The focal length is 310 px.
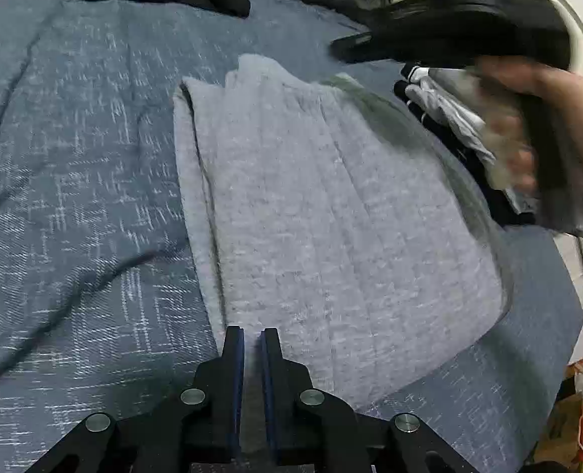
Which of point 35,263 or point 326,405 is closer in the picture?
point 326,405

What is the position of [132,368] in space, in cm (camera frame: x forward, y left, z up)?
(11.8, 7.2, -6.1)

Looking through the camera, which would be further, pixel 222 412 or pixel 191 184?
pixel 191 184

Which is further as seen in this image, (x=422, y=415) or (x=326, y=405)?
(x=422, y=415)

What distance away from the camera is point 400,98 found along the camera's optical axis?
574 mm

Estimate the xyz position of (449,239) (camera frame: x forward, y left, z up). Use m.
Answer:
(0.176, -0.100, -0.001)

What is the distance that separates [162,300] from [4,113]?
0.19 m

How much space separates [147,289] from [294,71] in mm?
369

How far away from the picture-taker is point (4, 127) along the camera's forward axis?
0.13m

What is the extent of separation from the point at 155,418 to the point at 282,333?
7.0 cm

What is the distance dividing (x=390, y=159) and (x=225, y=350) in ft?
0.52

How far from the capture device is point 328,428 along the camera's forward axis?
0.06 meters

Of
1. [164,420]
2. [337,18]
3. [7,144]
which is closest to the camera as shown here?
[164,420]

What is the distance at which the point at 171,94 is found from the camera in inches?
9.31

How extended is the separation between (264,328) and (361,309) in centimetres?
4.9

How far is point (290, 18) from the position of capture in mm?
606

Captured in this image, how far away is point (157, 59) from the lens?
26.0 centimetres

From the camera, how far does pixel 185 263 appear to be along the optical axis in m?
0.17

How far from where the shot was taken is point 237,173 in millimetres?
154

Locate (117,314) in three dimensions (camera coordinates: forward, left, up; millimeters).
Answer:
(130, 85, -38)

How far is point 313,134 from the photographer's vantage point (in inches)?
7.34

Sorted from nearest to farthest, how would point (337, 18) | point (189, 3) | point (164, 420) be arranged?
point (164, 420)
point (189, 3)
point (337, 18)

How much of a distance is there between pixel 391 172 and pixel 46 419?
230 millimetres
